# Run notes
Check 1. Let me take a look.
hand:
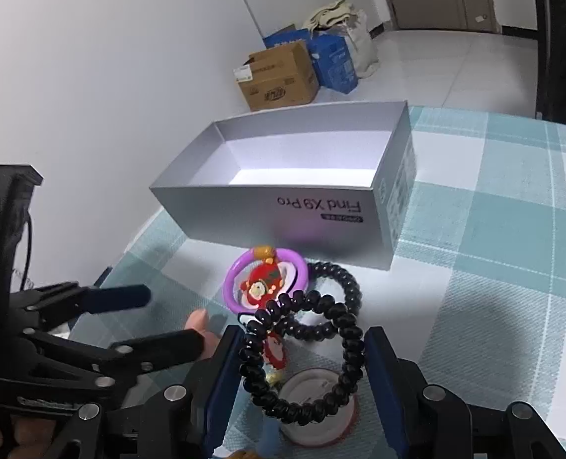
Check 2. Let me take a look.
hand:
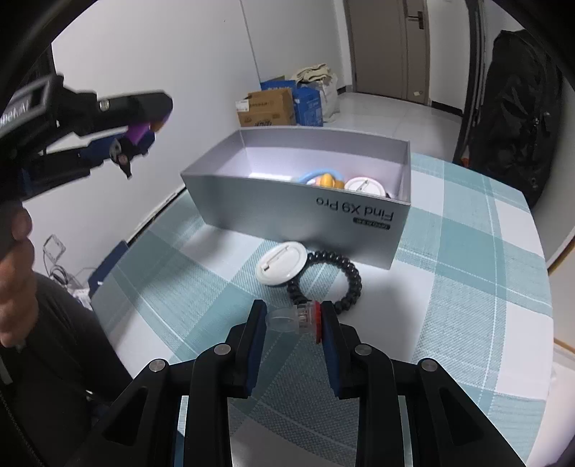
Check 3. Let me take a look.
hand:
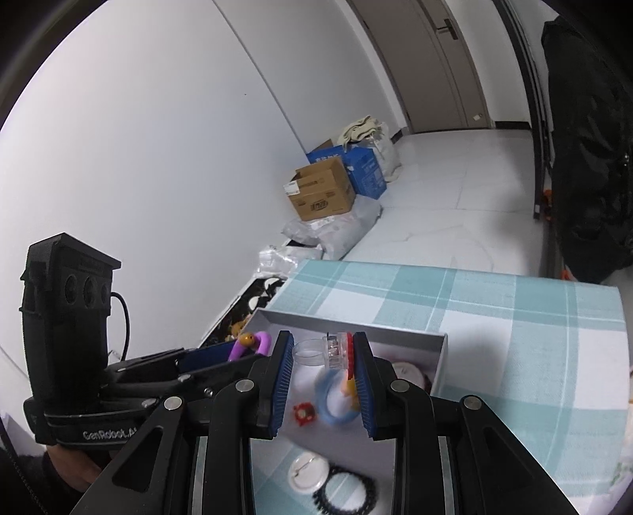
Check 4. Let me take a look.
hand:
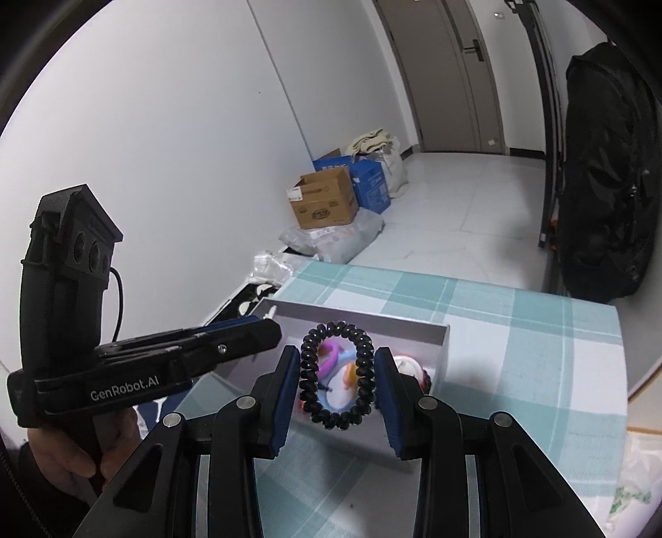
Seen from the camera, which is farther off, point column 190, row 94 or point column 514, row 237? Point column 514, row 237
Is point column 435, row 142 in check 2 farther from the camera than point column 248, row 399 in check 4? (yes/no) Yes
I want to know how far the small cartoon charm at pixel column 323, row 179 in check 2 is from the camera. 19.1 cm
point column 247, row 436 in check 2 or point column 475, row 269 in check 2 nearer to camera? Point column 247, row 436 in check 2
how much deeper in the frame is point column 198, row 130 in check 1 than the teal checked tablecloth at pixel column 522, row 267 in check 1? 97.4 cm
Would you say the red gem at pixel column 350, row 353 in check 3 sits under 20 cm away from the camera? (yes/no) Yes
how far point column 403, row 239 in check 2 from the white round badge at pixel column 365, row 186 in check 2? 6.3 cm
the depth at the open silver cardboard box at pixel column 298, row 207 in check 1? 16.3 cm
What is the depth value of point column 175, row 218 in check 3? 79.9 cm
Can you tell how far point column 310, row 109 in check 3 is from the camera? 119.9 cm
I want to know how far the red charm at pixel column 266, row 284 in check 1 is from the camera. 16.3 cm
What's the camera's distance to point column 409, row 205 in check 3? 114.5 cm
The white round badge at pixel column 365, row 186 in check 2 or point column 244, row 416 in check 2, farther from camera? The white round badge at pixel column 365, row 186 in check 2
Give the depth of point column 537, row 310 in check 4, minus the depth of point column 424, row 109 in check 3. -155.9 cm
